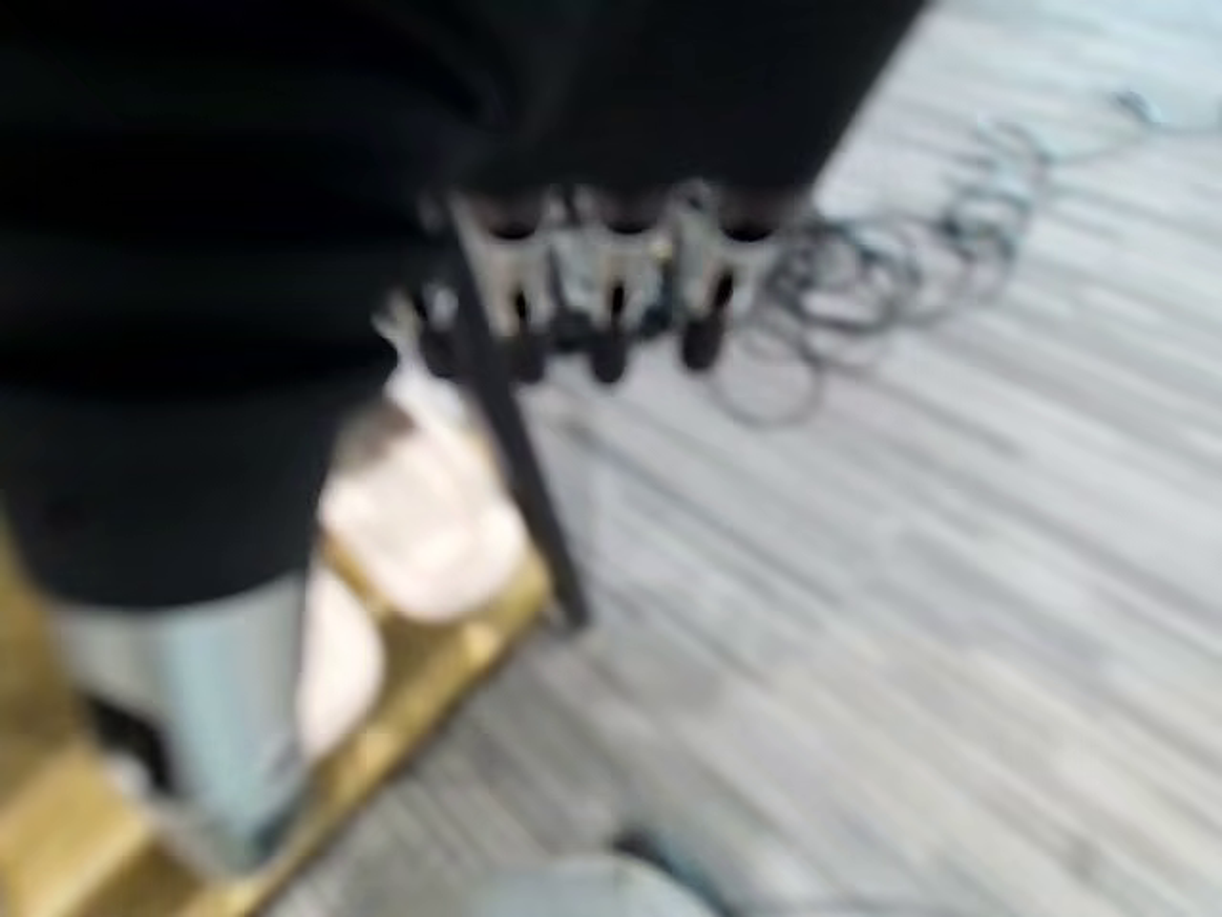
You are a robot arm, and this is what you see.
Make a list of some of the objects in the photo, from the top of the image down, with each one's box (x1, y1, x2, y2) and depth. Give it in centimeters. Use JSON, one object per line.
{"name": "coiled black cable", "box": [708, 90, 1222, 428], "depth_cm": 88.3}
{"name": "white slipper", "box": [321, 386, 529, 625], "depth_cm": 41.1}

